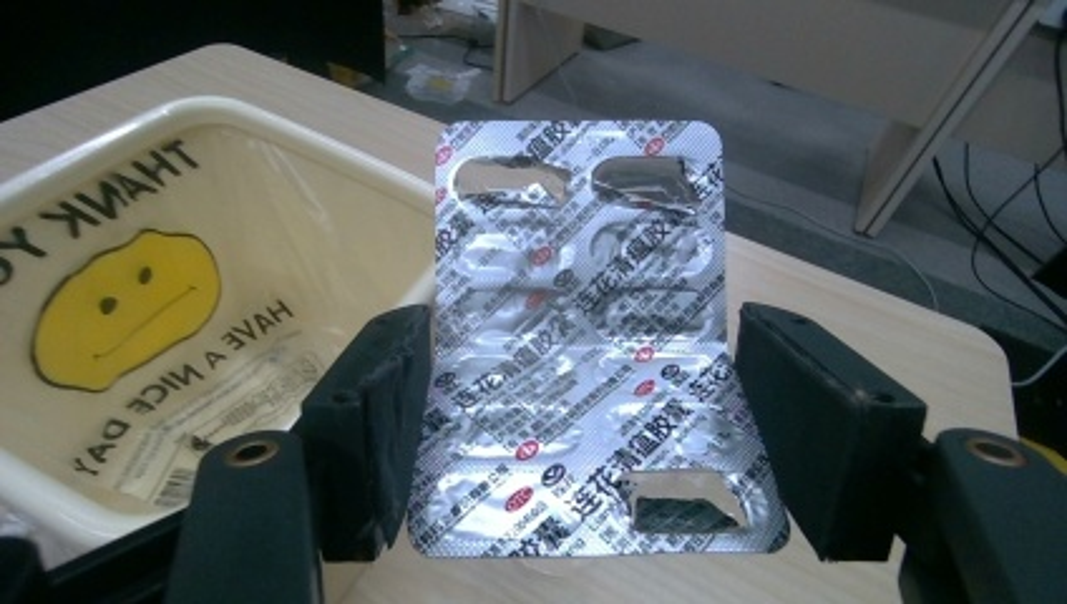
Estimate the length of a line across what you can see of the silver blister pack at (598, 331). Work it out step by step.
Real size ≈ 6.5 cm
Edges: (598, 122), (598, 554)
Apparent size = 554 - 122 = 432 px
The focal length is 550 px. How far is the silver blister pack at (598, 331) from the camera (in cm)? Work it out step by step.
Depth = focal length · real size / apparent size = 550 · 6.5 / 432 = 8.3 cm
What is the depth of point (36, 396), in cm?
22.8
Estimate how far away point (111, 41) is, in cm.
105.3
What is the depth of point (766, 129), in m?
1.897
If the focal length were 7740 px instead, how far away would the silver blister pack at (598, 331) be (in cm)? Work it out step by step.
Depth = focal length · real size / apparent size = 7740 · 6.5 / 432 = 116.5 cm
